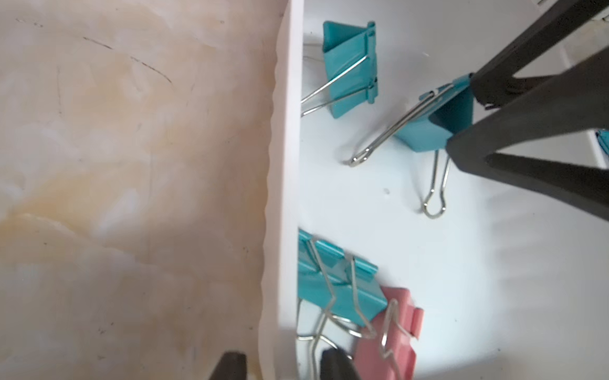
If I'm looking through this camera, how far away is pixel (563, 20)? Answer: Somewhere near 13.3 centimeters.
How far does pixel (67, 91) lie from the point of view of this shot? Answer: About 15.7 centimeters from the camera.
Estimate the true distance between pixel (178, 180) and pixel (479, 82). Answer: It comes to 14.5 centimeters.
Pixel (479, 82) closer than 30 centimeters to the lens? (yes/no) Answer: yes
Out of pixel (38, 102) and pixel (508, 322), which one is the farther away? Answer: The farther one is pixel (508, 322).
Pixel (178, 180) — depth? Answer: The camera is 16.4 centimeters from pixel (178, 180).
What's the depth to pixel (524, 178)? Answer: Approximately 13.9 centimeters.
